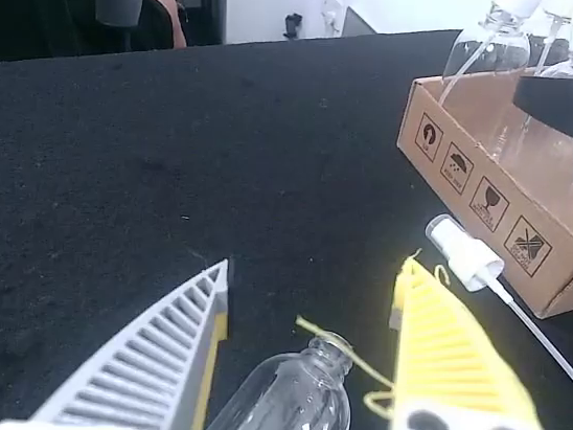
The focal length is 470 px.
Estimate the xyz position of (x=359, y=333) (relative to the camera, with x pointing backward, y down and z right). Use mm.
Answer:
(-252, 62, 38)

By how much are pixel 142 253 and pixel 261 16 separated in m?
1.454

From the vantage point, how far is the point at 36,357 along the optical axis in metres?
0.232

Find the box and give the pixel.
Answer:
(468, 186)

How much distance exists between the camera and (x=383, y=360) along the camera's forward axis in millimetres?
247

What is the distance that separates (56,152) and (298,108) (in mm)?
204

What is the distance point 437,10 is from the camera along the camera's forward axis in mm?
994

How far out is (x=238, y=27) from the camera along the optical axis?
159.6cm

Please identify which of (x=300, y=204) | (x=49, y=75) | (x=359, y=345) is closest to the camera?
(x=359, y=345)

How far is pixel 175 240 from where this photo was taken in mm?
295

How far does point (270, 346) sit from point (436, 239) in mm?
137

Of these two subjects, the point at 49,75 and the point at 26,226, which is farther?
the point at 49,75

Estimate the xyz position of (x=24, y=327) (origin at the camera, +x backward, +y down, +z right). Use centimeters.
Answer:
(-24.3, 5.8, -13.3)

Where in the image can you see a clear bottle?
(278,412)

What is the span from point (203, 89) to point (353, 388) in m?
0.320

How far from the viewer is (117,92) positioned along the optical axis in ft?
1.430

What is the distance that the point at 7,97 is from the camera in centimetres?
41.7

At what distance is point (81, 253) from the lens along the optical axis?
28.3cm

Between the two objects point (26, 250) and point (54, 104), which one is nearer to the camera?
point (26, 250)
